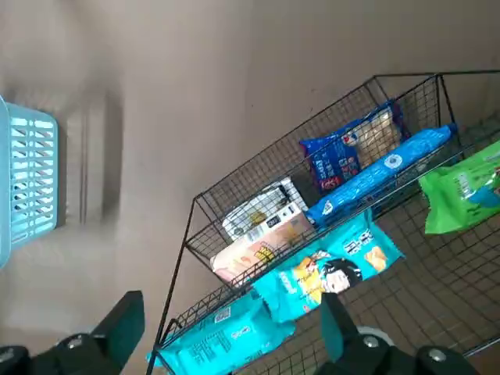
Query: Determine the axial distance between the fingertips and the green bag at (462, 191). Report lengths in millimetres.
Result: 76mm
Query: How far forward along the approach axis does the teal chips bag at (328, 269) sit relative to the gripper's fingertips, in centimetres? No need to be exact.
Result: 9cm
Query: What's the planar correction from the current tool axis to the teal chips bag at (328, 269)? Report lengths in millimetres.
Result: right by 71mm and down by 21mm
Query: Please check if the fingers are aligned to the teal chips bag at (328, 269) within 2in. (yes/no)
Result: no
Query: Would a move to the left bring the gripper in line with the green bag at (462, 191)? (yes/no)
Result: no
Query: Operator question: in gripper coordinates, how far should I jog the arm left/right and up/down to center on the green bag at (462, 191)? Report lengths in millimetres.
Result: right by 167mm and up by 44mm
